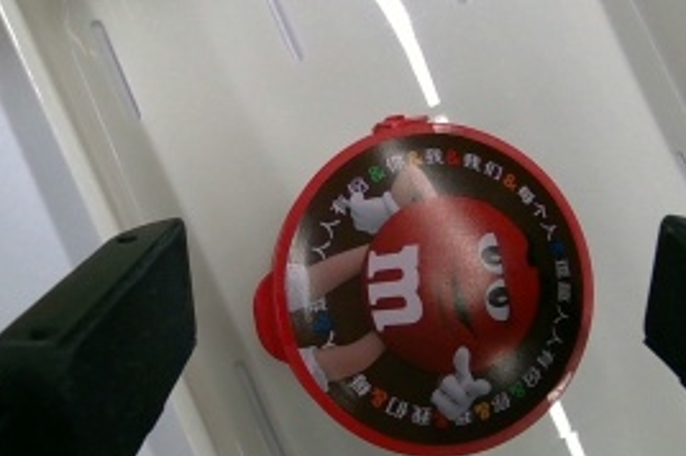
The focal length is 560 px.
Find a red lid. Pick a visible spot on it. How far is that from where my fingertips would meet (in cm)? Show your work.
Where the fingertips would meet: pixel (414, 237), depth ≈ 11.2 cm
Red lid: pixel (426, 293), depth ≈ 10.3 cm
Ahead = object depth - fingertip depth = 10.3 - 11.2 = -0.9 cm
Right of the fingertips ≈ 0.1 cm
Down from the fingertips ≈ 1.0 cm
Total distance = √(ahead² + right² + down²) = √((-0.9)² + 0.1² + 1.0²) = 1.3 cm
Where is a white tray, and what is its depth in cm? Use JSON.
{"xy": [218, 55], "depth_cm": 18.0}
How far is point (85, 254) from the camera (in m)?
0.17
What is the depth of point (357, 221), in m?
0.10
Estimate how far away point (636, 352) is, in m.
0.19
